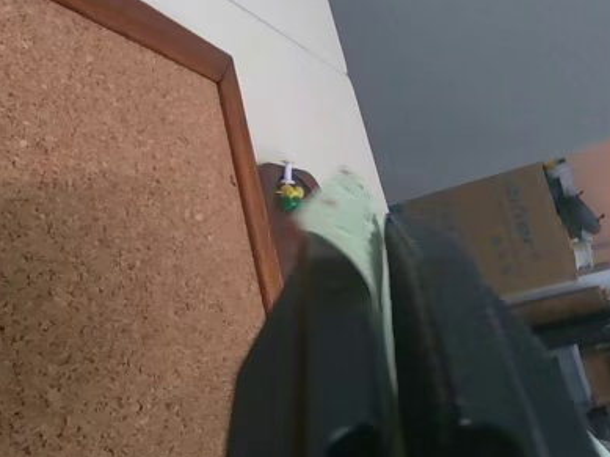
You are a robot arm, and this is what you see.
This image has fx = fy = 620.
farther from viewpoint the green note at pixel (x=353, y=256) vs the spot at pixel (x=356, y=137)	spot at pixel (x=356, y=137)
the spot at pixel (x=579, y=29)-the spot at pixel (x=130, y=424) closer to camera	spot at pixel (x=130, y=424)
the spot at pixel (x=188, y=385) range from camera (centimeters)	19
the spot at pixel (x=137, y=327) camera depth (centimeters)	18
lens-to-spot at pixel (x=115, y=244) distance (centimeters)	18
